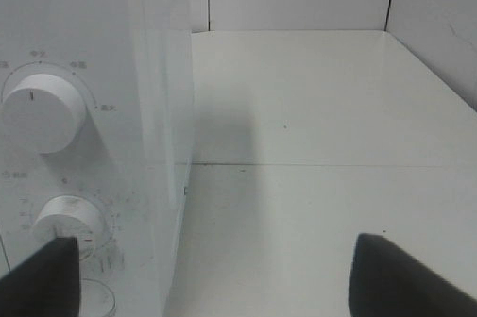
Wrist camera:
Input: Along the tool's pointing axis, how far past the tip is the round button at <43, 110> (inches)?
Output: That'd be 4.8 inches.
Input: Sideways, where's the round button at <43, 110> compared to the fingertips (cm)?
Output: That's 8.1 centimeters to the left.
